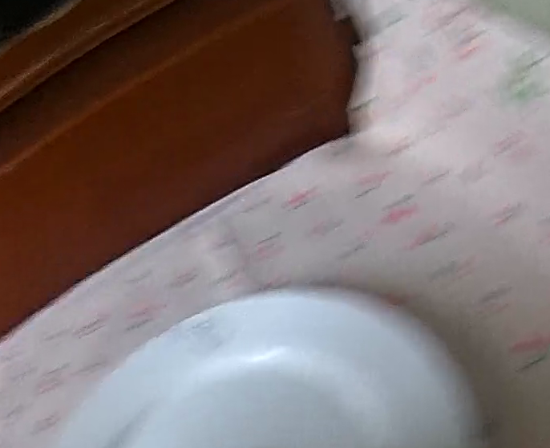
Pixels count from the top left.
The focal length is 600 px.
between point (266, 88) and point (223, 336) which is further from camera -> point (266, 88)
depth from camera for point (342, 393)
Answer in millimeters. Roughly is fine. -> 229
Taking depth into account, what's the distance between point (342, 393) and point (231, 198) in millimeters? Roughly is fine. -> 186
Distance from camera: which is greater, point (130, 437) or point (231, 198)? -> point (231, 198)
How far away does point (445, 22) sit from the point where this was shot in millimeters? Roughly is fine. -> 265
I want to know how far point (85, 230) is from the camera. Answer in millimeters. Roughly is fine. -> 377
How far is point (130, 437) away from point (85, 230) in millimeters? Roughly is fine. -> 157
